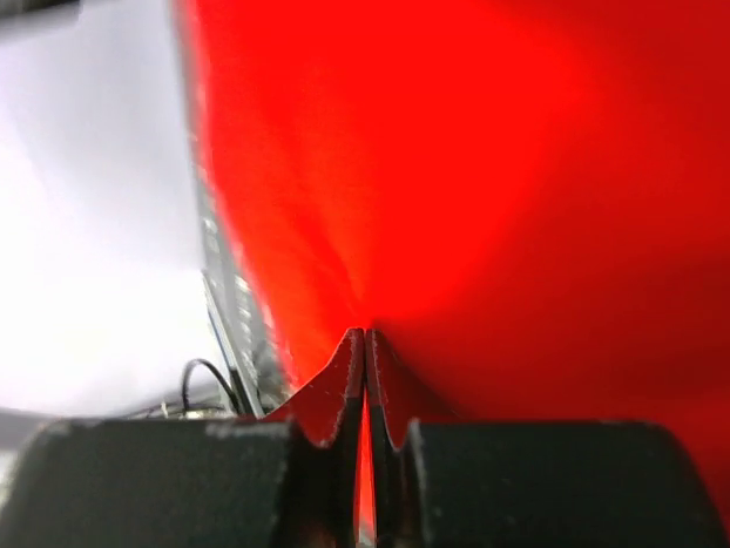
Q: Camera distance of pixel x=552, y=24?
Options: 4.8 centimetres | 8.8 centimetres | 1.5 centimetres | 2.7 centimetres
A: 8.8 centimetres
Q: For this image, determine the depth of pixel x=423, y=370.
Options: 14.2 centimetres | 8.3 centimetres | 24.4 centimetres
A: 14.2 centimetres
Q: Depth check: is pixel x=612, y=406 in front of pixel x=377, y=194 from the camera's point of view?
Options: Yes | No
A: Yes
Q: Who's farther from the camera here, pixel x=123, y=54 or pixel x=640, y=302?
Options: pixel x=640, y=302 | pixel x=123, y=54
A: pixel x=123, y=54
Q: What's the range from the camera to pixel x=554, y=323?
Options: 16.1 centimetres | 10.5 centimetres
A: 10.5 centimetres
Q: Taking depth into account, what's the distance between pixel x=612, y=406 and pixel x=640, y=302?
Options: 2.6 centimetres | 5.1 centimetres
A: 2.6 centimetres
